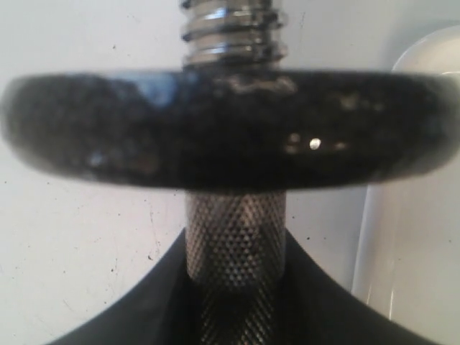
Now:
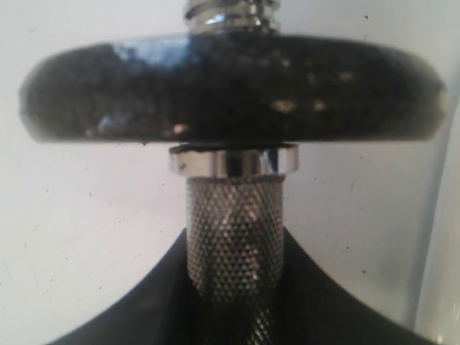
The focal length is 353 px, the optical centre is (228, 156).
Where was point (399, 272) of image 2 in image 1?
[343, 229]
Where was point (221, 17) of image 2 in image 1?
moved
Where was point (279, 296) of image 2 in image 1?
on the gripper
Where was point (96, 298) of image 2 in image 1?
[62, 274]
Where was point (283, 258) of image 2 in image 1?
on the gripper
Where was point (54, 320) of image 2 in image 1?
[23, 297]
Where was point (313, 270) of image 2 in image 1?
on the gripper
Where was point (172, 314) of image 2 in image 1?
on the gripper
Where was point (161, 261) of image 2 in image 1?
on the gripper
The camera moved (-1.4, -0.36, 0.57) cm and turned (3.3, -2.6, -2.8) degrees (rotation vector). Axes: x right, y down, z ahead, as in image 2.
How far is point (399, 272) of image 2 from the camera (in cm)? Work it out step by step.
Match in image 1: (343, 229)
Lens distortion: small
Corrected for the turn = (343, 229) rotated by (-3.3, 2.6, 2.8) degrees = (358, 258)
Parallax in x = 358 - 399 = -41 px
Pixels from centre = 358 - 228 = 130 px
Depth = (focal length * move right - pixels from centre * move ahead) / parallax = (353 * (-1.4) - 130 * 0.57) / (-41) = (-494.2 - 74.1) / (-41) = -568.3 / (-41) = 13.9 cm
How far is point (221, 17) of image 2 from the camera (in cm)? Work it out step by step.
Match in image 1: it moved, so can't triangulate
Depth ≈ 7.3 cm
